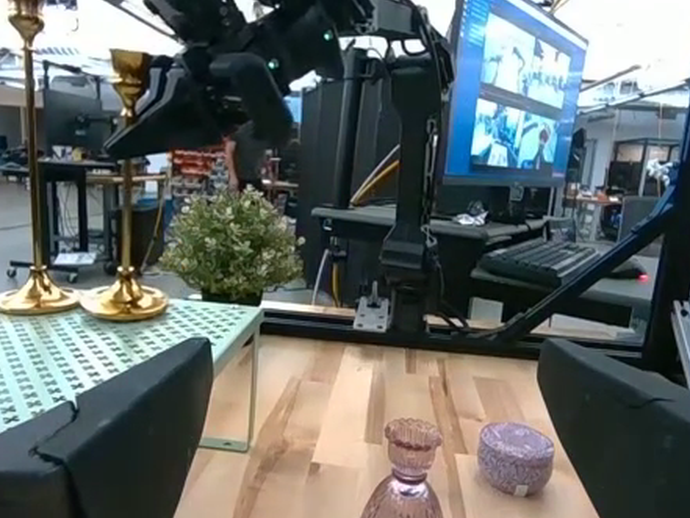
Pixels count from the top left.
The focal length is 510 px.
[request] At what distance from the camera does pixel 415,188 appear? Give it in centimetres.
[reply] Roughly 67.8 centimetres.
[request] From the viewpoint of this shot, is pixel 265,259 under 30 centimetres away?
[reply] No.
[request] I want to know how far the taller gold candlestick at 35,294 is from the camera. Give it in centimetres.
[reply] Roughly 33.2 centimetres.
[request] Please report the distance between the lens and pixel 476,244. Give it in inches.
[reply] Roughly 48.6 inches.
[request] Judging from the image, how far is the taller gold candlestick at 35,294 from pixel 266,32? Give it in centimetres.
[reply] Roughly 24.2 centimetres.
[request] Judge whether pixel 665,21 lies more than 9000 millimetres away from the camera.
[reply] No.
